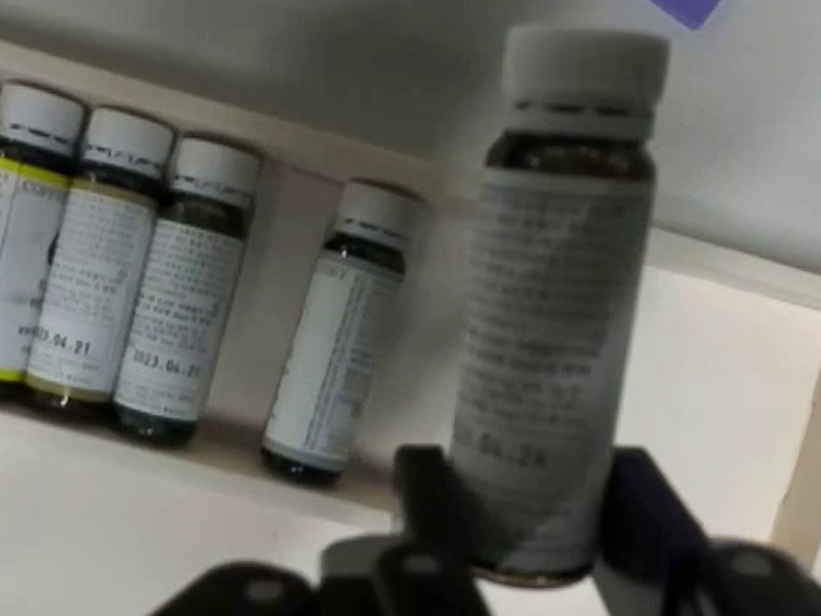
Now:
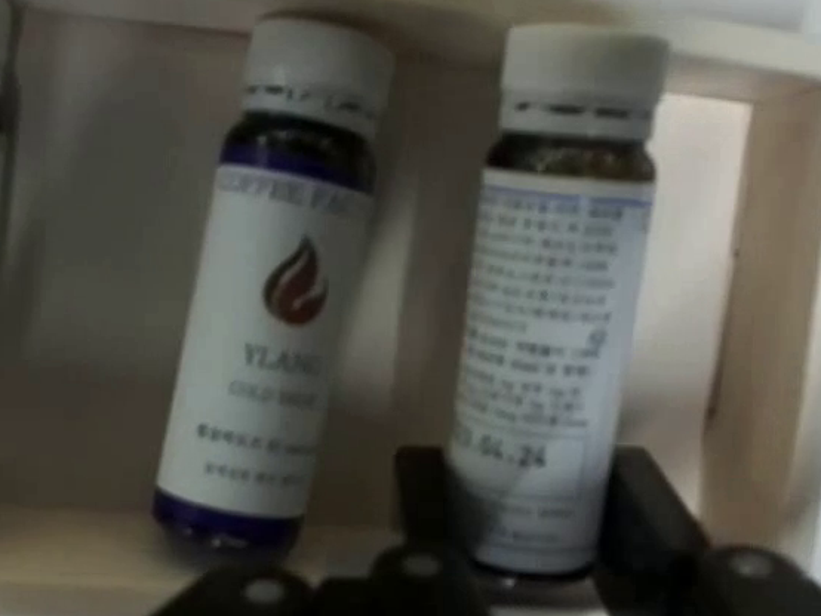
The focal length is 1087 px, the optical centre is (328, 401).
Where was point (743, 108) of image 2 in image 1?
out of view
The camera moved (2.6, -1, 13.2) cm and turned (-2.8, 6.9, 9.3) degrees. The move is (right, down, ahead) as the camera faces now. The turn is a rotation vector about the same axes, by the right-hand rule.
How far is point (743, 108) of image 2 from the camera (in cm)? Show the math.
In image 1: out of view, so can't triangulate
Depth by eye ≈ 17.9 cm
